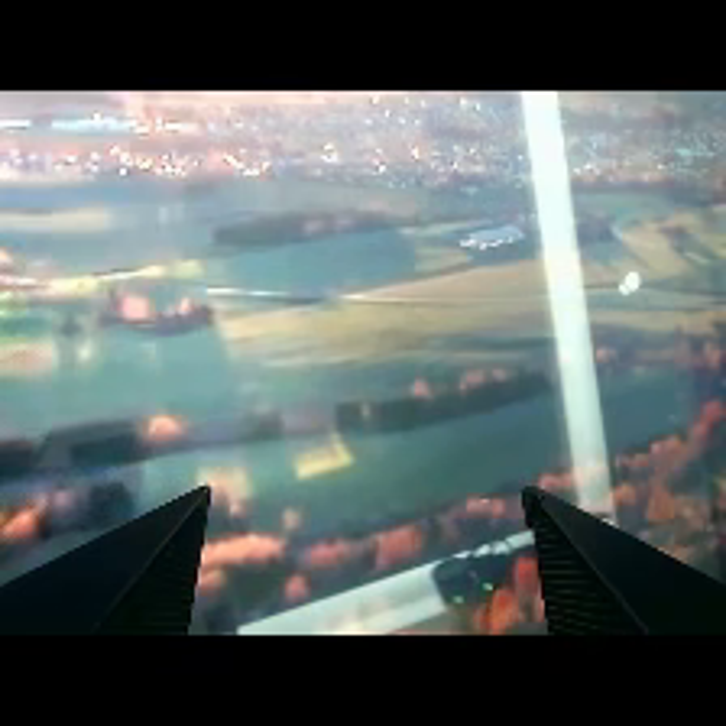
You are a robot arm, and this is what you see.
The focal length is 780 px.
viewer distance to the spot at pixel (205, 118) - 23.2 cm
